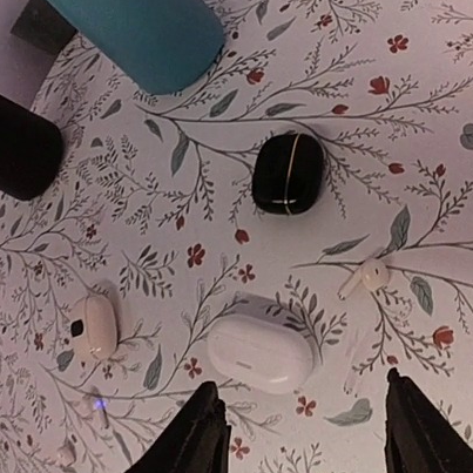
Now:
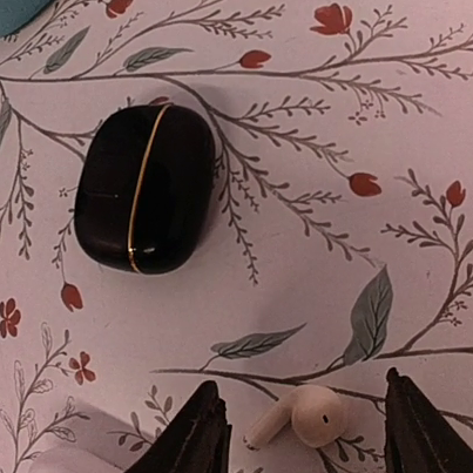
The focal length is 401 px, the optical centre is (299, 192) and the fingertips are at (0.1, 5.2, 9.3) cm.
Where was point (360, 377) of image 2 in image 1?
[395, 259]
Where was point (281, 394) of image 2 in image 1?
[356, 269]
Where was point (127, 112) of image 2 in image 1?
[276, 138]
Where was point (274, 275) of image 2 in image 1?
[353, 213]
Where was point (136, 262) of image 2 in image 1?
[289, 207]
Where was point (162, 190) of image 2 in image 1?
[300, 174]
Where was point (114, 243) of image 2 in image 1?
[277, 200]
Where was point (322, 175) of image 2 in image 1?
[375, 165]
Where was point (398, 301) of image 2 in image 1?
[413, 221]
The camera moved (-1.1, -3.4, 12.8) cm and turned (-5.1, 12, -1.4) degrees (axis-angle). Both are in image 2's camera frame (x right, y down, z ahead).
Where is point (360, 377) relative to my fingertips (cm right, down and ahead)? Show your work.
Same point in image 1: (395, 259)
Lens distortion: too large to triangulate
Depth by eye ≈ 10.4 cm
Right of the camera ≈ 1.7 cm
Down from the camera ≈ 5.2 cm
From the fingertips = (right, down, depth) − fingertips = (1.7, 5.2, 10.4) − (0.1, 5.2, 9.3) = (1.6, 0.0, 1.1) cm
Between the fingers? maybe
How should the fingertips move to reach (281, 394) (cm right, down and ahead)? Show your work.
Same point in image 1: (356, 269)
Lens distortion: too large to triangulate
Depth by eye ≈ 10.6 cm
Right of the camera ≈ -0.5 cm
Down from the camera ≈ 5.9 cm
From the fingertips = (right, down, depth) − fingertips = (-0.5, 5.9, 10.6) − (0.1, 5.2, 9.3) = (-0.6, 0.7, 1.3) cm
Between the fingers? maybe
